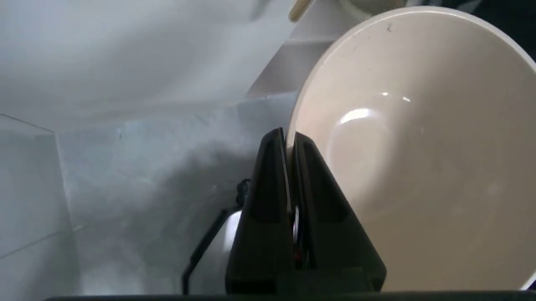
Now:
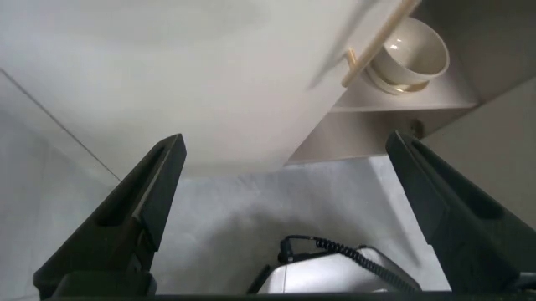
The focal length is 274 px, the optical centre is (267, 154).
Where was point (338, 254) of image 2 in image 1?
hidden
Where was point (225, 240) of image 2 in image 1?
[184, 180]
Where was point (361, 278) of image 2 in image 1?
hidden
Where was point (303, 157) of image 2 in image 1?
[263, 90]
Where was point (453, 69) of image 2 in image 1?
out of view
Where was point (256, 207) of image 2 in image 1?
[215, 145]
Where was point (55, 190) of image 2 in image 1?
out of view
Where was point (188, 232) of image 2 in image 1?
[142, 175]
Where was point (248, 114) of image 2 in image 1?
[175, 55]
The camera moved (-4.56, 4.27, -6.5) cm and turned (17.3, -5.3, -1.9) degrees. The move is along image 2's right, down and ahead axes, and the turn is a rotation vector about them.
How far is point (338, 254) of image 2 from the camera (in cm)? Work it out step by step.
Match in image 1: hidden, so can't triangulate
Depth ~ 58.2 cm
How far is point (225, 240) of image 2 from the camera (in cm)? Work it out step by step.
Match in image 1: (184, 180)
Lens distortion: small
With the camera's turn undone = (184, 180) rotated by (-17.3, 5.3, 1.9) degrees = (204, 264)
Shift in y = 264 - 240 = 24 px
Pixels from centre = 264 - 154 = 110 px
Depth = (focal length * move down - pixels from centre * move ahead) / shift = (274 * 4.27 - 110 * (-6.5)) / 24 = (1169.98 - (-715)) / 24 = 1884.98 / 24 = 78.5 cm
